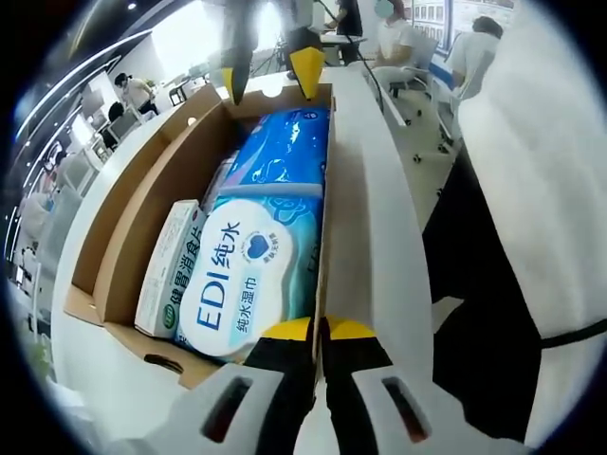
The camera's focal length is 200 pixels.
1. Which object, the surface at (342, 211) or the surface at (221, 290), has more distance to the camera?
surface at (342, 211)
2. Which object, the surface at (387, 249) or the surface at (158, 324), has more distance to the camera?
surface at (387, 249)
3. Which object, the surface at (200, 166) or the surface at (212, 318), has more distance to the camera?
surface at (200, 166)
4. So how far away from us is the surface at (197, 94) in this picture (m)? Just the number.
0.202
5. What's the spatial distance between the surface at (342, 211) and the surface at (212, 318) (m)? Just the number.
0.158
